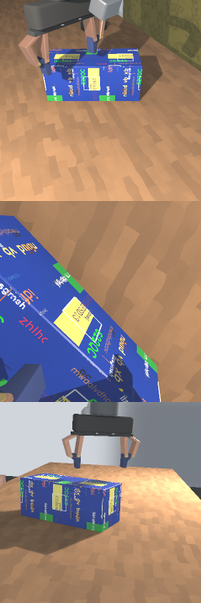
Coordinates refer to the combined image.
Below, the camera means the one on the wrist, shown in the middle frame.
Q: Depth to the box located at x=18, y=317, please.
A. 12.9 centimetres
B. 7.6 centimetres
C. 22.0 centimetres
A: A
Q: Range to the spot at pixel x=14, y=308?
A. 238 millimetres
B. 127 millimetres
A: B
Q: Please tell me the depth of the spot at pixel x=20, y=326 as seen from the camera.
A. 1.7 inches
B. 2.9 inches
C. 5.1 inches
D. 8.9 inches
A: C
